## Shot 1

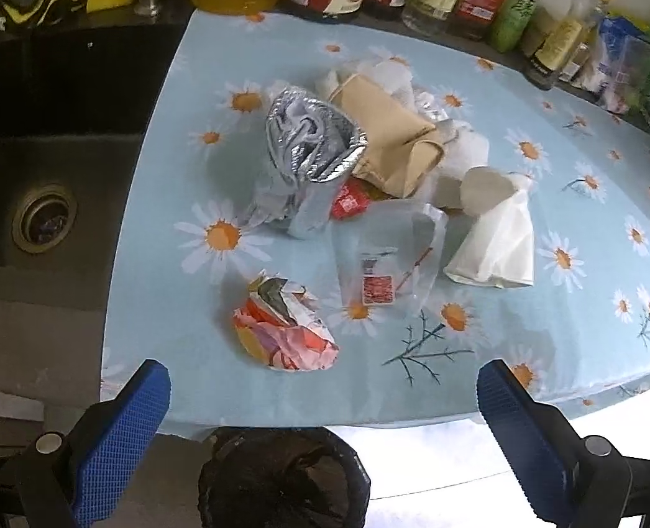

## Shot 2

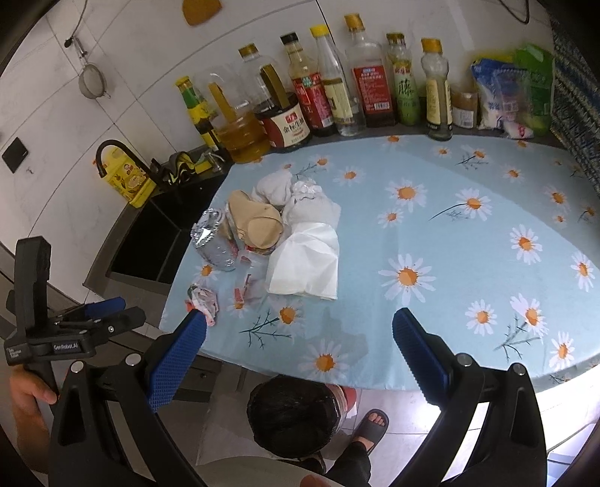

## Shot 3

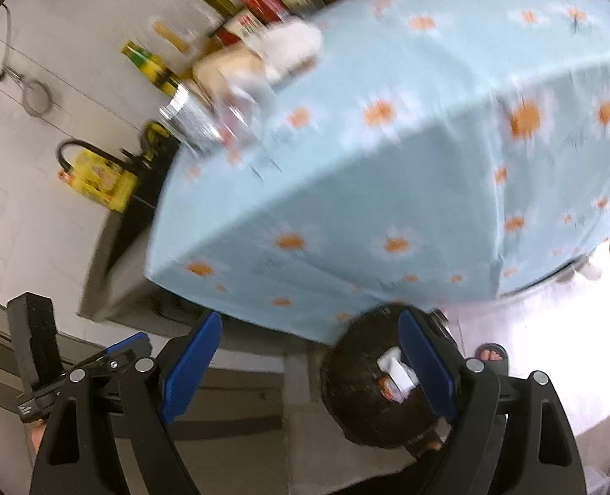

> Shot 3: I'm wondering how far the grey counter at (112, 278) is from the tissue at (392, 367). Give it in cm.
59
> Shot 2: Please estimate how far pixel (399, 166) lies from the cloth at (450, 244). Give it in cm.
17
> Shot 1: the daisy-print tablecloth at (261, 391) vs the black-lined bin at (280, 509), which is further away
black-lined bin
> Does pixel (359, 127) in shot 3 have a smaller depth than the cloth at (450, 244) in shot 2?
Yep
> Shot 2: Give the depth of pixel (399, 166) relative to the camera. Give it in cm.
34
